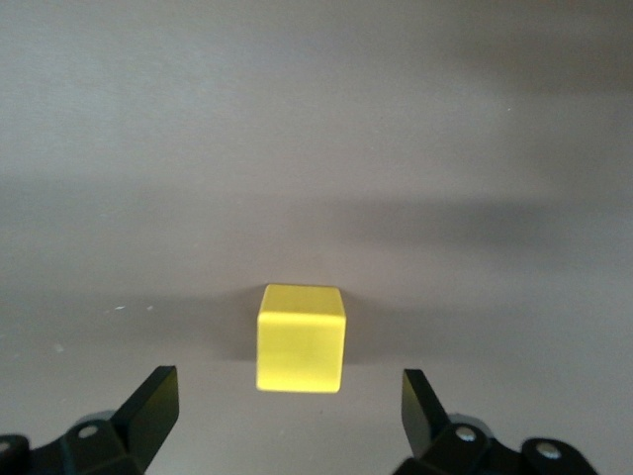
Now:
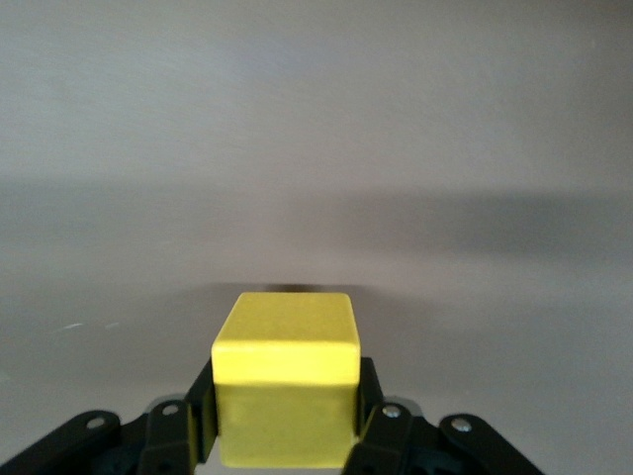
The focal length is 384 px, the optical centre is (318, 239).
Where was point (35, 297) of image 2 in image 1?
[91, 284]
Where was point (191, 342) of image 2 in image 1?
[214, 322]
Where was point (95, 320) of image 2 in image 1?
[138, 303]
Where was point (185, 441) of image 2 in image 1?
on the gripper
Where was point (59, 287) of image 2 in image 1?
[111, 277]
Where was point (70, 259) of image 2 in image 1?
[121, 255]
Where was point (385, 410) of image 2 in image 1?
on the gripper
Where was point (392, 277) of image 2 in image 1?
[371, 273]
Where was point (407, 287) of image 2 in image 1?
[383, 281]
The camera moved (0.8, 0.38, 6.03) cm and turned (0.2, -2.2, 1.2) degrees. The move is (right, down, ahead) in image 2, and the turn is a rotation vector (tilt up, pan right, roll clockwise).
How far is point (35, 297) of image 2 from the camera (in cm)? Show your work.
Match in image 1: (91, 284)
Lens distortion: small
Corrected for the turn = (91, 284) rotated by (-0.2, 2.2, -1.2) degrees = (111, 289)
Parallax in x = 111 - 35 = 76 px
Pixels from centre = 111 - 318 = -207 px
Depth = (focal length · move right - pixels from centre · move ahead) / parallax = (384 · 0.8 - (-207) · 6.03) / 76 = (307.2 - (-1248.21)) / 76 = 1555.41 / 76 = 20.5 cm
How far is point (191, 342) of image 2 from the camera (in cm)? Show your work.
Match in image 1: (214, 322)
Lens distortion: small
Corrected for the turn = (214, 322) rotated by (-0.2, 2.2, -1.2) degrees = (231, 325)
Parallax in x = 231 - 191 = 40 px
Pixels from centre = 231 - 318 = -87 px
Depth = (focal length · move right - pixels from centre · move ahead) / parallax = (384 · 0.8 - (-87) · 6.03) / 40 = (307.2 - (-524.61)) / 40 = 831.81 / 40 = 20.8 cm
